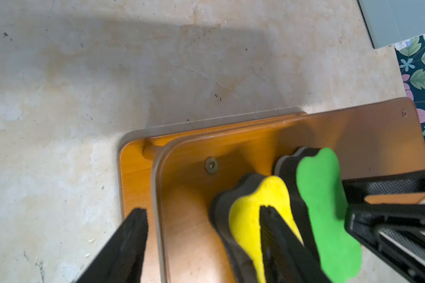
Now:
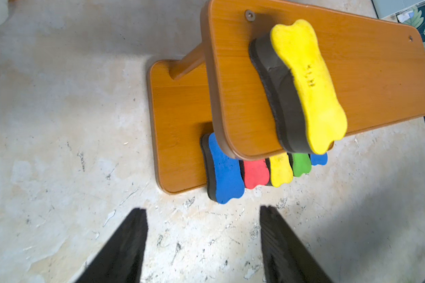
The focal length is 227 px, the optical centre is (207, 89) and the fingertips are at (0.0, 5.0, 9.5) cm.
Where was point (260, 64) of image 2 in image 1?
[221, 234]
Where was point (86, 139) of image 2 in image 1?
[47, 244]
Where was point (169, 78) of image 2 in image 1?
[142, 158]
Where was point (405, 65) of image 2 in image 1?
[397, 150]
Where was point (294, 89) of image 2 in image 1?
[257, 281]
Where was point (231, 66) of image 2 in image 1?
[185, 242]
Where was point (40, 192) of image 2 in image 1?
out of view
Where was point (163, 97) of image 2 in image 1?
[134, 183]
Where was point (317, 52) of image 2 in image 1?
[288, 218]
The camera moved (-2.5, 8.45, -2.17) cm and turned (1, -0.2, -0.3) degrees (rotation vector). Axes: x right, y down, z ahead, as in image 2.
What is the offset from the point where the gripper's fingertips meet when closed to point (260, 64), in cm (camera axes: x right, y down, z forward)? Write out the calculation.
Same point in image 1: (221, 234)
Lens distortion: small
With the camera's turn undone = (221, 234) rotated by (-1, 0.2, 0.3) degrees = (221, 240)
Disparity in y = 240 - 64 = 176 px
Pixels from centre = 240 - 89 = 151 px
Depth = (focal length * move down - pixels from centre * move ahead) / disparity = (227 * 8.45 - 151 * (-2.17)) / 176 = (1918.15 - (-327.67)) / 176 = 2245.82 / 176 = 12.8 cm
Right of the camera = (x - centre x) * depth / focal length = (260 - 207) * 12.8 / 227 = 3.0 cm
Down from the camera = (y - centre y) * depth / focal length = (64 - 89) * 12.8 / 227 = -1.4 cm
Offset = (right, down, depth) - fingertips = (3.0, -1.4, 12.8) - (0.0, 5.0, 9.5) = (3.0, -6.4, 3.3) cm
Between the fingers? no
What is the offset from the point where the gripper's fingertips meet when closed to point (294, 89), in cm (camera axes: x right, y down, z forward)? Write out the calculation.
Same point in image 1: (257, 281)
Lens distortion: small
With the camera's turn undone = (257, 281) rotated by (-1, 0.2, 0.3) degrees = (258, 288)
Disparity in y = 288 - 89 = 199 px
Pixels from centre = 288 - 89 = 199 px
Depth = (focal length * move down - pixels from centre * move ahead) / disparity = (227 * 8.45 - 199 * (-2.17)) / 199 = (1918.15 - (-431.83)) / 199 = 2349.98 / 199 = 11.8 cm
Right of the camera = (x - centre x) * depth / focal length = (294 - 207) * 11.8 / 227 = 4.5 cm
Down from the camera = (y - centre y) * depth / focal length = (89 - 89) * 11.8 / 227 = 0.0 cm
Offset = (right, down, depth) - fingertips = (4.5, 0.0, 11.8) - (0.0, 5.0, 9.5) = (4.5, -5.0, 2.3) cm
Between the fingers? no
